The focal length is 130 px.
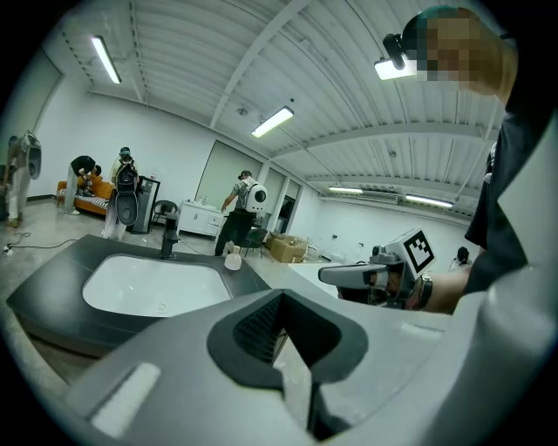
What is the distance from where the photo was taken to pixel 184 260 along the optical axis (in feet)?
1.590

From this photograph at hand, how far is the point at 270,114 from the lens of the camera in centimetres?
203.6

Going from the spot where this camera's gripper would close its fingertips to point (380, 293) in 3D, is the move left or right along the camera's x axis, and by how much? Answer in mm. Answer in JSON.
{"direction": "right", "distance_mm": 162}

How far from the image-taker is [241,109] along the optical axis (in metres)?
1.647

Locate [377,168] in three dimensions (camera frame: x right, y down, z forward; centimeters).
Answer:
(228.4, -131.9, 254.1)

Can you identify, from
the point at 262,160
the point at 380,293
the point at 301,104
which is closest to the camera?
the point at 380,293

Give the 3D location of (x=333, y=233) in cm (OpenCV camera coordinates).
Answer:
(202.0, 32.0, 473.5)

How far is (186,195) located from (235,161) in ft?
5.342

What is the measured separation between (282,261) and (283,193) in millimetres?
2349

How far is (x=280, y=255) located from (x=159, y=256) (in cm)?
292.1

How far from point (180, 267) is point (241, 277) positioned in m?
0.258

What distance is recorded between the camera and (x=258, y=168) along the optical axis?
3.891 metres

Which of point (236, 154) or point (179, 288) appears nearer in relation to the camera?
point (179, 288)

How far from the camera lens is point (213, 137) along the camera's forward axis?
2829 millimetres

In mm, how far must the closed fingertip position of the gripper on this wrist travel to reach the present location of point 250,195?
1812

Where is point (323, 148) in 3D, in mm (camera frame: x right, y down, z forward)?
(995, -1720, 2645)

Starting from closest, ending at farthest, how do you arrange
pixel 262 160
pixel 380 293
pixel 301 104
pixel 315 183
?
pixel 380 293, pixel 301 104, pixel 262 160, pixel 315 183

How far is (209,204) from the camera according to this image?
3.244m

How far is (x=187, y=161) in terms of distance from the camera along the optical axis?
8.636ft

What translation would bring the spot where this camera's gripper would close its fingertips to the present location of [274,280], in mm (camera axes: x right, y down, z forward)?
(-104, 910, 2063)

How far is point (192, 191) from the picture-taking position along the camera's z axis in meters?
2.875

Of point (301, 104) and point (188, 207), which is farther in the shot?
point (188, 207)

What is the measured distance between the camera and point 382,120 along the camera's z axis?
4.330 ft

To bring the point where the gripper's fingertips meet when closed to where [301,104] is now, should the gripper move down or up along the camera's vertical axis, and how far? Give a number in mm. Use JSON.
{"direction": "up", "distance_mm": 1941}

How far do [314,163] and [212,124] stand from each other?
2.799 meters

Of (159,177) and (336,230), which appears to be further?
(336,230)

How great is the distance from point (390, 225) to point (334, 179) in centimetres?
227.0
